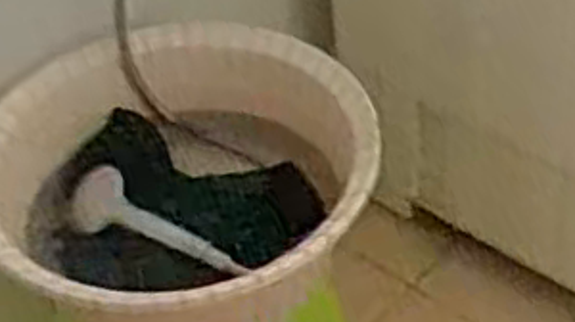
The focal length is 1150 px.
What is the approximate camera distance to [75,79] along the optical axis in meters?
1.35

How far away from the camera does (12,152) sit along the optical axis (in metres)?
1.36

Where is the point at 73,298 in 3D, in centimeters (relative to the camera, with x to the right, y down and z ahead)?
(-20.9, 13.5, 114.3)

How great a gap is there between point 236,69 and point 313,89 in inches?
4.15

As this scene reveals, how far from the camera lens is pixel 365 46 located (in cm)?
163.5

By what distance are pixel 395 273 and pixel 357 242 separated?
71 mm

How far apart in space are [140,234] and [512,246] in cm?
59.0

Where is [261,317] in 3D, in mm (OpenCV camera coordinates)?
(-29, 175, 1292)

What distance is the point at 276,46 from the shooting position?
1.34m

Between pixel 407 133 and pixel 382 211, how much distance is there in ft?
0.39

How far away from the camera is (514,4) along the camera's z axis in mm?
1410

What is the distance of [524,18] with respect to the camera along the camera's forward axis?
1.42 m

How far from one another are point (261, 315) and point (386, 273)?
406mm

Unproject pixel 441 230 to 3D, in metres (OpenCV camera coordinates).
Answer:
(0.224, 0.102, 1.663)

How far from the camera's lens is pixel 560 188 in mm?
1529

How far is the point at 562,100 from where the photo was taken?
58.05 inches

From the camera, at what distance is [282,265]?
1120 mm

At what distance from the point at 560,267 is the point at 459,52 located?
0.33 meters
